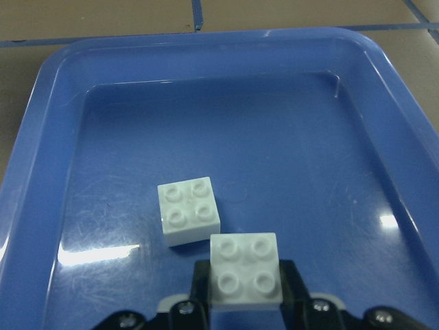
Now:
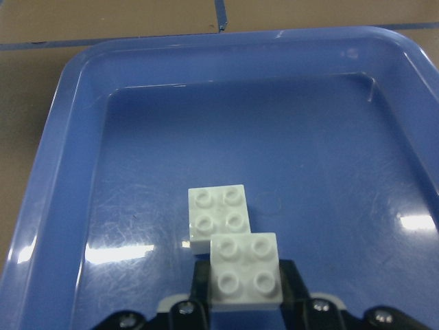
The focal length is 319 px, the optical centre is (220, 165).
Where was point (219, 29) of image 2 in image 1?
[195, 29]
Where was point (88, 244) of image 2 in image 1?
[64, 232]
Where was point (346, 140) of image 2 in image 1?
[311, 134]
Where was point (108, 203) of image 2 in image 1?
[83, 193]
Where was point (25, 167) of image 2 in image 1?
[4, 160]
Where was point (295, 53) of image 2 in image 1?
[264, 52]
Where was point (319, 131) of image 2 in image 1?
[285, 125]
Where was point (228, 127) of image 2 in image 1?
[200, 122]
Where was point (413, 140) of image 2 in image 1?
[372, 133]
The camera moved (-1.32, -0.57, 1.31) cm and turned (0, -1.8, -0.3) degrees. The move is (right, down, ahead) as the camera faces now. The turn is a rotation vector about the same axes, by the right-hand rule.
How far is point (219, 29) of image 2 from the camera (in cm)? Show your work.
In image 1: (195, 29)
Lens distortion: small
Corrected for the turn = (195, 29) rotated by (0, 1.8, 0.3) degrees = (206, 29)
Parallax in x = 206 − 219 = -13 px
Pixels from centre = 206 − 220 = -14 px
Depth = (focal length × move right − pixels from centre × move ahead) ÷ parallax = (319 × (-1.32) − (-14) × 1.31) ÷ (-13) = (-421.08 − (-18.34)) ÷ (-13) = -402.74 ÷ (-13) = 31.0 cm
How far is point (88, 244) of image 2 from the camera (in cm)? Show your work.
In image 1: (64, 232)
Lens distortion: small
Corrected for the turn = (64, 232) rotated by (0, 1.8, 0.3) degrees = (76, 230)
Parallax in y = 230 − 244 = -14 px
Pixels from centre = 230 − 165 = 65 px
Depth = (focal length × move down − pixels from centre × move ahead) ÷ parallax = (319 × (-0.57) − 65 × 1.31) ÷ (-14) = (-181.83 − 85.15) ÷ (-14) = -266.98 ÷ (-14) = 19.1 cm
